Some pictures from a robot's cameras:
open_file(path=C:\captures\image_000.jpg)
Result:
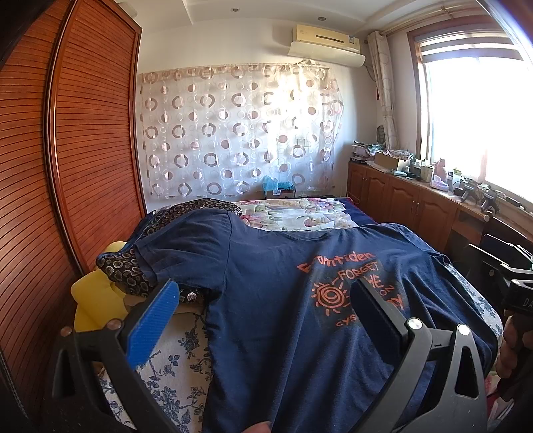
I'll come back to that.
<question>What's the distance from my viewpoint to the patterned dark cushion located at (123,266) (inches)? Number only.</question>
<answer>9.7</answer>
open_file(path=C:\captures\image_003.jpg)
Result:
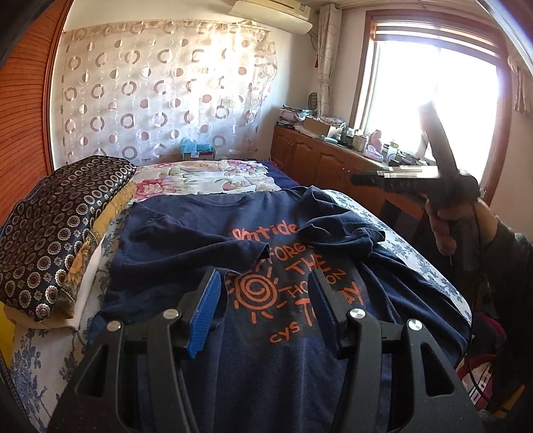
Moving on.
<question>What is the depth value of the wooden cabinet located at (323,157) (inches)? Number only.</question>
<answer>64.9</answer>
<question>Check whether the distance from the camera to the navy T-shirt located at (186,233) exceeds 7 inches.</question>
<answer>Yes.</answer>
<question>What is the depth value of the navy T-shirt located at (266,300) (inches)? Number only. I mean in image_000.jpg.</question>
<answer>11.9</answer>
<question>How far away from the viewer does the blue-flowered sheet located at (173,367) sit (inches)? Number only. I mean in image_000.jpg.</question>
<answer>7.6</answer>
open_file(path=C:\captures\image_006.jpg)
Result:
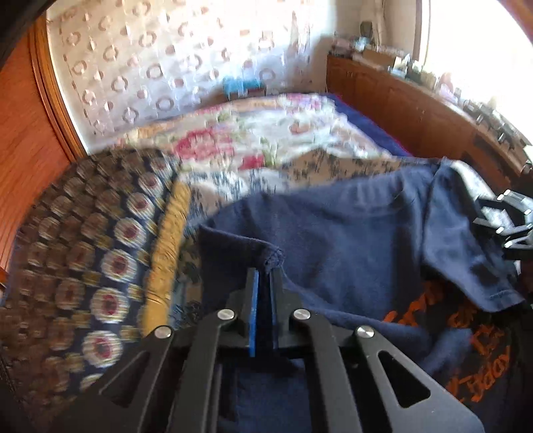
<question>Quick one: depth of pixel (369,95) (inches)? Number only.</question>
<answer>49.4</answer>
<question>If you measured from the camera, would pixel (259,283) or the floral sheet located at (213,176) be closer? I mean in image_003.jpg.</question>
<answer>pixel (259,283)</answer>
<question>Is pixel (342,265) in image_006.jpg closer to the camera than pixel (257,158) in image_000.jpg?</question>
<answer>Yes.</answer>
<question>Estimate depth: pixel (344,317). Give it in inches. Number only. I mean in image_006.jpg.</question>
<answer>4.4</answer>
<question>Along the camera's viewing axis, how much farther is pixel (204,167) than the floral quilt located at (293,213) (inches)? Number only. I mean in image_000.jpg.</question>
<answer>26.8</answer>
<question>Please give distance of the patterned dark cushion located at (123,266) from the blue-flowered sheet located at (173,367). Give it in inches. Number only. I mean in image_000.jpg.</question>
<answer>6.3</answer>
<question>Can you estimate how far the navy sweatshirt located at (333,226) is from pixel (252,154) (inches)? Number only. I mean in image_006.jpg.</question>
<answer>23.5</answer>
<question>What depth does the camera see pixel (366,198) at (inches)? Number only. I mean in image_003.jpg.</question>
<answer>52.7</answer>
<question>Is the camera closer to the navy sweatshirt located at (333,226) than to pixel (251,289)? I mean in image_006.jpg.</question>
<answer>No.</answer>
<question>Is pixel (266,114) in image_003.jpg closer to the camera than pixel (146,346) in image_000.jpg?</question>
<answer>No.</answer>
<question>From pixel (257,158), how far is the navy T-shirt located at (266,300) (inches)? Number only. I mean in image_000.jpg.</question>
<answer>76.7</answer>
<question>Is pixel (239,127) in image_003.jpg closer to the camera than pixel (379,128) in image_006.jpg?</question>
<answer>No.</answer>
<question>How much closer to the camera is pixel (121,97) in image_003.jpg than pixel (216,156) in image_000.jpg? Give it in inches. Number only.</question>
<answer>30.3</answer>
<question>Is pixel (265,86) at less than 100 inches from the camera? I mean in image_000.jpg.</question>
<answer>Yes.</answer>
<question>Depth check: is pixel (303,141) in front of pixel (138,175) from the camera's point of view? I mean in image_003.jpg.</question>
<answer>No.</answer>
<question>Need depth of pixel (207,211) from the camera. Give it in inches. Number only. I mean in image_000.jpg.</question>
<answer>15.3</answer>
